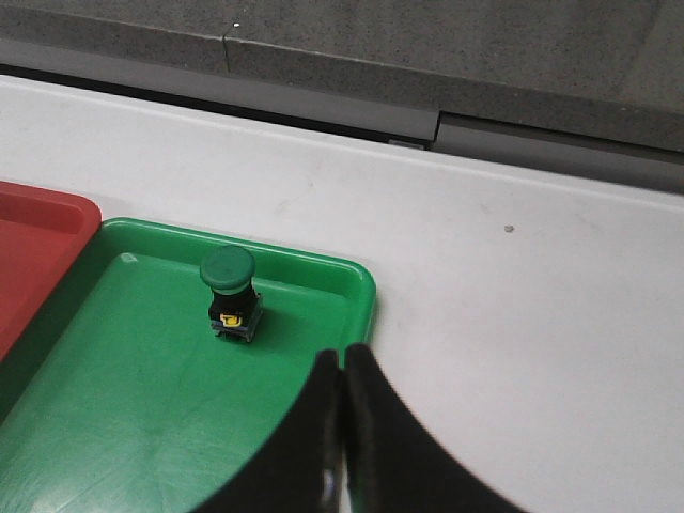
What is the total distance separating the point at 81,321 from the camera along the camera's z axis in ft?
1.379

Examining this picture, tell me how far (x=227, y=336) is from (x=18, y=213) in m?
0.232

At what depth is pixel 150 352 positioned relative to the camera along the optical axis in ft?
1.332

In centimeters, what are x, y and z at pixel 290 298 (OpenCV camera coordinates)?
(-4.1, 4.6, 44.2)

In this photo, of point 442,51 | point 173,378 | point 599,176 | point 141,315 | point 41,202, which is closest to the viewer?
point 173,378

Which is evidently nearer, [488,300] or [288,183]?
[488,300]

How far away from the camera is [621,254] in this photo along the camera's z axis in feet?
1.590

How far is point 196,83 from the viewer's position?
1.942 ft

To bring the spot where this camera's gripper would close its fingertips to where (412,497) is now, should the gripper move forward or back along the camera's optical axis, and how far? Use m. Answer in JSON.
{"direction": "back", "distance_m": 0.054}

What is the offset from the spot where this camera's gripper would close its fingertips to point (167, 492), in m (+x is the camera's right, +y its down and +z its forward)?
(-0.112, 0.126, 0.222)

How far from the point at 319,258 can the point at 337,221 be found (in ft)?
0.244

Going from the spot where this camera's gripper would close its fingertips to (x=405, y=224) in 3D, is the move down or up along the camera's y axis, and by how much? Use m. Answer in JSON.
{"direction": "up", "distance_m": 0.050}

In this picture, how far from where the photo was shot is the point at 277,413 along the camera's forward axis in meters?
0.377

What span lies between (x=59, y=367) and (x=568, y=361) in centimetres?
38.6

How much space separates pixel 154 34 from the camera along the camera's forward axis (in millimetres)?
538

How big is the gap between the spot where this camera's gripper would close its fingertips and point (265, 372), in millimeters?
294

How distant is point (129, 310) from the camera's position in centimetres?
43.0

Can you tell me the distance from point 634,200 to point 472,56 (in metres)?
0.216

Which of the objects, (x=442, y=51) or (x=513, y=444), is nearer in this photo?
(x=513, y=444)

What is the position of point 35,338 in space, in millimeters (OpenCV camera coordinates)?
(-222, 69, 389)

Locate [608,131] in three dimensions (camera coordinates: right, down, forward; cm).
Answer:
(25.1, -10.4, 49.3)

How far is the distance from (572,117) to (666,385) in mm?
244

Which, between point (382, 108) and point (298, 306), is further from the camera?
point (382, 108)

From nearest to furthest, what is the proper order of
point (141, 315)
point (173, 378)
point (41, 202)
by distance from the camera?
point (173, 378), point (141, 315), point (41, 202)

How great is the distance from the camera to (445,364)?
40.7 cm

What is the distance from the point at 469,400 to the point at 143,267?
0.290 m

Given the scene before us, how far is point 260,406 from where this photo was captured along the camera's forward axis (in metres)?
0.379
